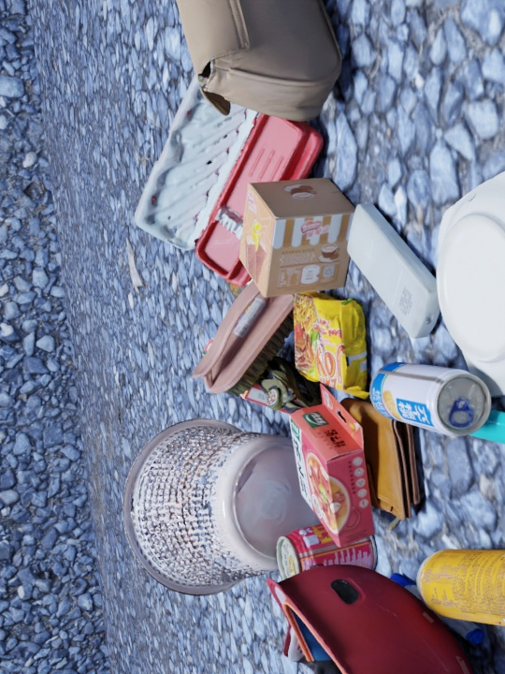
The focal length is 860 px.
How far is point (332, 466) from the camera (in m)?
0.860
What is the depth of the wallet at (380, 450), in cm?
87.0
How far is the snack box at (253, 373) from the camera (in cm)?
110.7
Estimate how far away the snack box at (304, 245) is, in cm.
89.3
